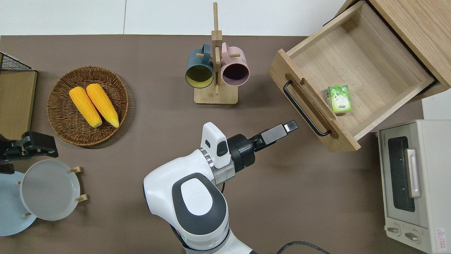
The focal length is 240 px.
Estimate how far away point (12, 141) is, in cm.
42.6
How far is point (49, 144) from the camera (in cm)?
47.3
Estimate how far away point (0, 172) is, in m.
0.479
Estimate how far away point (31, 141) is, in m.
0.429
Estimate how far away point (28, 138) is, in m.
0.428
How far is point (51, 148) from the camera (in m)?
0.469
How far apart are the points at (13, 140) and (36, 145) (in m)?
0.035
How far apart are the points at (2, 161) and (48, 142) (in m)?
0.074
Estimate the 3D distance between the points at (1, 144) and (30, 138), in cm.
3.8
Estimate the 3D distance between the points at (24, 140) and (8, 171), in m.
0.132
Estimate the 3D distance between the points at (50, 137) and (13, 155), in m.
0.061
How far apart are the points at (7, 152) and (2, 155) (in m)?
0.021
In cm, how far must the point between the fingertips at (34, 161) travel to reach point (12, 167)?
4.3
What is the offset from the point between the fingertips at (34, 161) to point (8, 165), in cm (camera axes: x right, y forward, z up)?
-4.0, -1.4, -0.8
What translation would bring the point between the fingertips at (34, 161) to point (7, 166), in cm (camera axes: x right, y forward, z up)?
-4.0, -1.8, -0.8
